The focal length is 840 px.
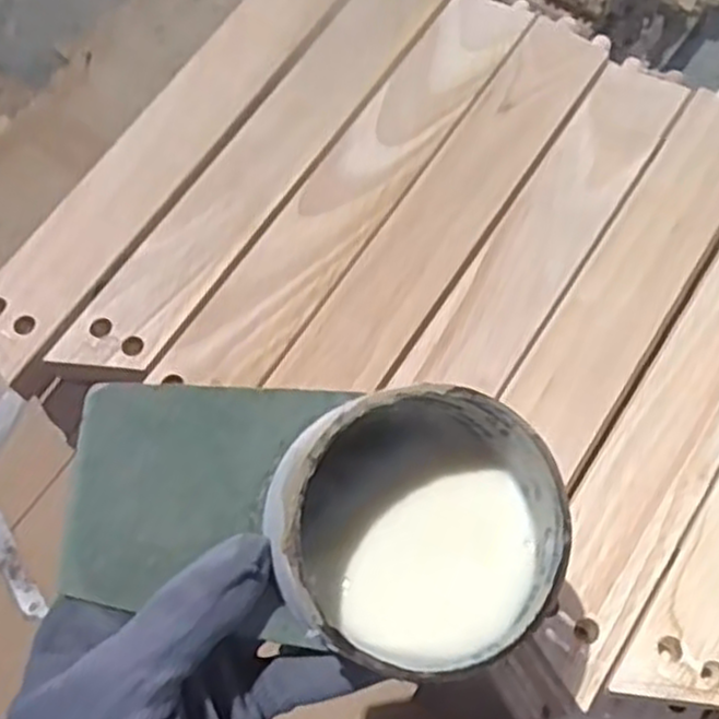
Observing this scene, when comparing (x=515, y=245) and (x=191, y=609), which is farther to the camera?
(x=515, y=245)

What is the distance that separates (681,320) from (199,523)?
9.15 inches

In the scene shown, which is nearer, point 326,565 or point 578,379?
point 326,565

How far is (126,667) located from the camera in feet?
0.739

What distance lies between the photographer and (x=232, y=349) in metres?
0.381

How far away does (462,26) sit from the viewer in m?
0.462

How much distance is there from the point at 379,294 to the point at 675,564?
0.172 m

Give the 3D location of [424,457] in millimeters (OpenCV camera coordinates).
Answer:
(21, 32, 269)

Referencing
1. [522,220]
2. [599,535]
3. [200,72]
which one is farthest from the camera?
[200,72]

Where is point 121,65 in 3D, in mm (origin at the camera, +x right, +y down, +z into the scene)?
(-230, -284, 866)

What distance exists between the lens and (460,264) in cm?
39.4

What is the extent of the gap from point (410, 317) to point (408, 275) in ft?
0.071

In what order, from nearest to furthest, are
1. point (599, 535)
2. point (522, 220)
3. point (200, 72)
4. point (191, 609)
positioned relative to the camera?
1. point (191, 609)
2. point (599, 535)
3. point (522, 220)
4. point (200, 72)

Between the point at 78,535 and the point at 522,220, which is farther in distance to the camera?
the point at 522,220

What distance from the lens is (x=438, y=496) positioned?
0.264 m

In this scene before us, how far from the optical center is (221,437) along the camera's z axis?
0.261 meters

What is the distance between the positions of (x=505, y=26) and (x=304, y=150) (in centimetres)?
13.1

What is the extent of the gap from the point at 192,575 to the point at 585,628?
0.160 metres

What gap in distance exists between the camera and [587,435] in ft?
1.139

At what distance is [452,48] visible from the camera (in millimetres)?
452

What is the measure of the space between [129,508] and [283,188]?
0.211 meters

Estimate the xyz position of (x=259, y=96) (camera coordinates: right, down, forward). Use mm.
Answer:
(-50, -132, 447)

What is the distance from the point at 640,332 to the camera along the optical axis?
37.0 centimetres
